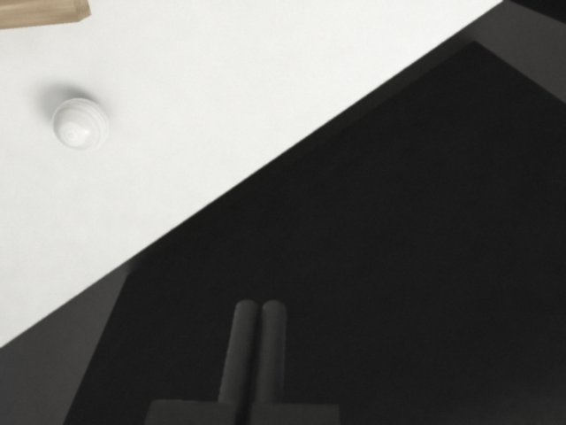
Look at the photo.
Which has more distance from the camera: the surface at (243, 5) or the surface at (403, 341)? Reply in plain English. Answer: The surface at (403, 341) is the more distant one.
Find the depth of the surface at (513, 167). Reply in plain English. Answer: 26.5 inches, roughly.
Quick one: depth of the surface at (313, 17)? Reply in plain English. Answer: Estimated at 13.9 inches.
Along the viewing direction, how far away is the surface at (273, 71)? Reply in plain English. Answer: Roughly 14.7 inches from the viewpoint.
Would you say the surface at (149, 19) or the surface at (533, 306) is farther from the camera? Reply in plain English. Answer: That's the surface at (533, 306).
